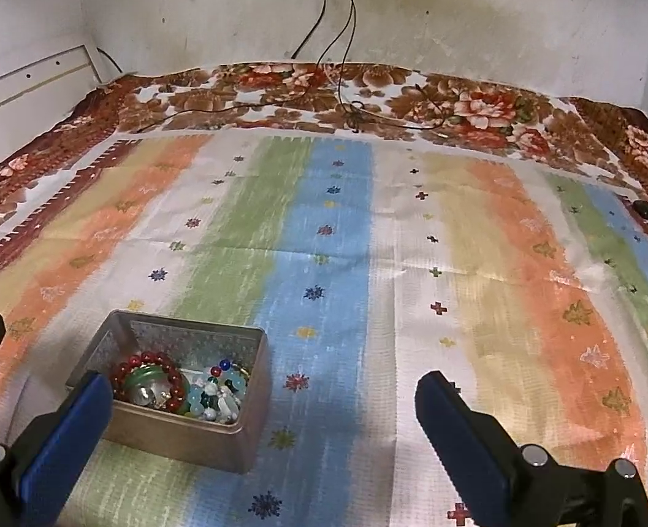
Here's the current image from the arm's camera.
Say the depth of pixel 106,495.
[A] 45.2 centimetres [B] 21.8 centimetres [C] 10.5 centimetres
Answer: [B] 21.8 centimetres
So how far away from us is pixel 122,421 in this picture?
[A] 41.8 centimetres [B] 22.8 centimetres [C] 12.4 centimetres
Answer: [B] 22.8 centimetres
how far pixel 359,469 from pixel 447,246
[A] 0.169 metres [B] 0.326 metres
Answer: [B] 0.326 metres
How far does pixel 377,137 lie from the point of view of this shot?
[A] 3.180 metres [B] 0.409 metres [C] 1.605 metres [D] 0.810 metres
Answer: [D] 0.810 metres
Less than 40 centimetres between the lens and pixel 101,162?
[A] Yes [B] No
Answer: [B] No
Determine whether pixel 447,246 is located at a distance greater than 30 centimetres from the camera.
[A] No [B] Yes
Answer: [B] Yes
